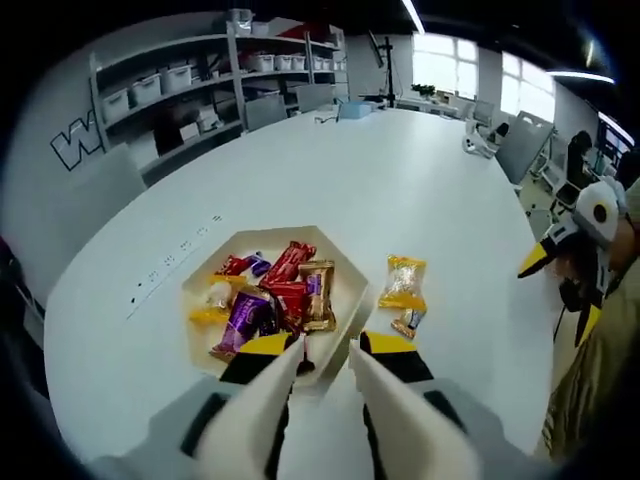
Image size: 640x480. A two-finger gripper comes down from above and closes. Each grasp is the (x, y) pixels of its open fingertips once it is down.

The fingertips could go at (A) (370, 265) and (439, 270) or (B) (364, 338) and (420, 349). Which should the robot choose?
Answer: A

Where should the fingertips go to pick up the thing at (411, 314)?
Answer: [[379, 287], [427, 297]]

